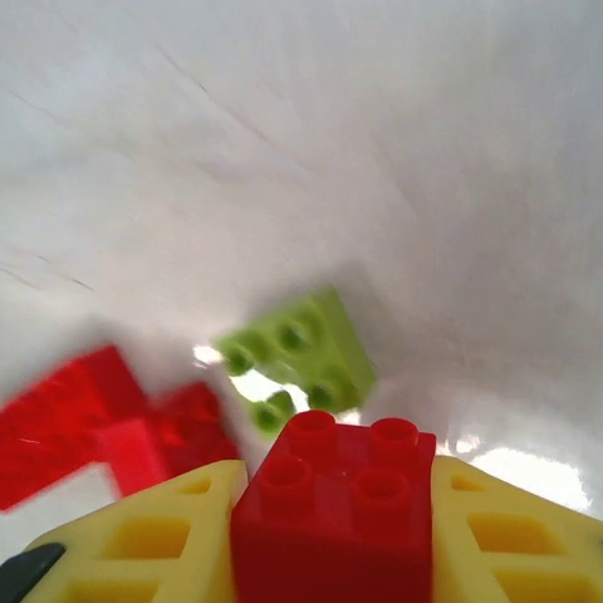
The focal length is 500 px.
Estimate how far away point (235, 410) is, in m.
0.156
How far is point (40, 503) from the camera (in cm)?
18.7
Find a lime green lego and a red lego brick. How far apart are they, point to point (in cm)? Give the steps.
Lime green lego: pixel (304, 346), depth ≈ 12.6 cm
Red lego brick: pixel (332, 514), depth ≈ 6.9 cm
Offset in the image plane ≈ 1.9 cm
Depth offset = 12.6 - 6.9 = 5.7 cm
Total distance = sqrt(offset in the image plane^2 + depth offset^2) = sqrt(1.9^2 + 5.7^2) = 6.0 cm
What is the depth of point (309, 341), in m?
0.124
